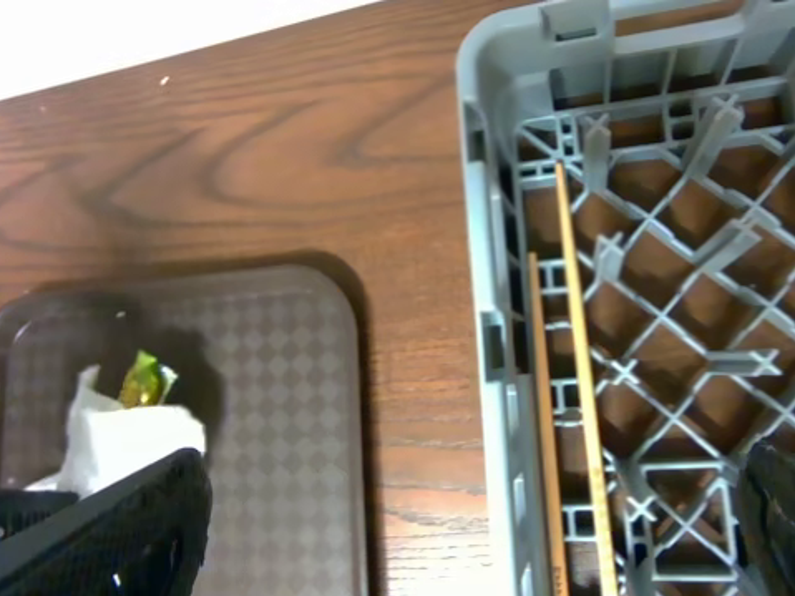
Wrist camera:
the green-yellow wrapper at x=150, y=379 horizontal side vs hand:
Left.
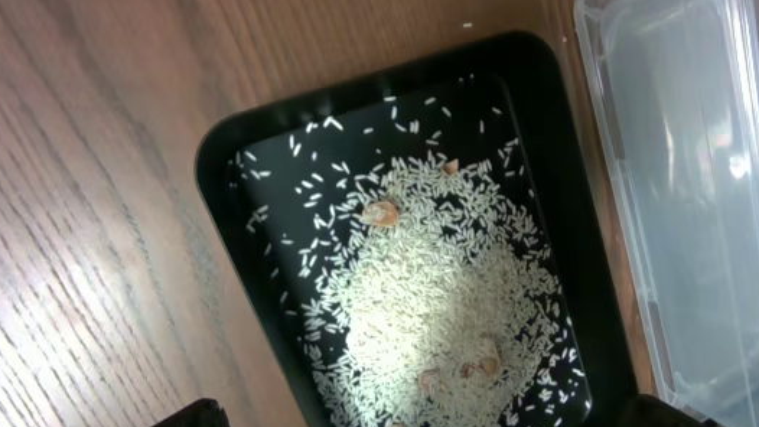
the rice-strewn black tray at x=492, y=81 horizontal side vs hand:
Right.
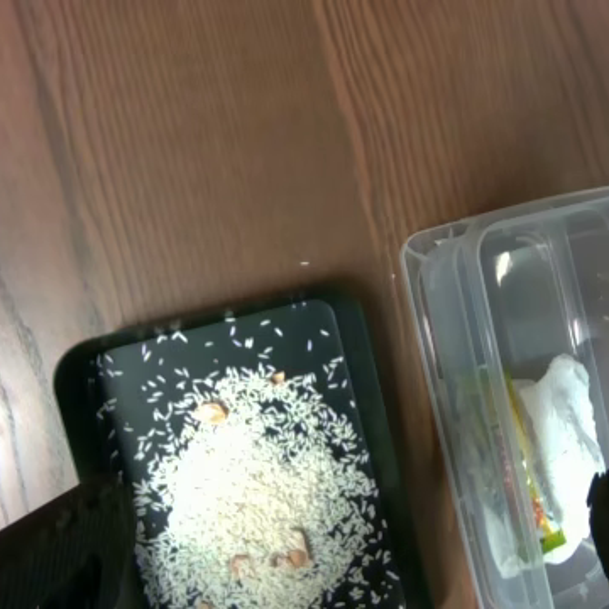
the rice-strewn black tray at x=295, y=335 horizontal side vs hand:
Left.
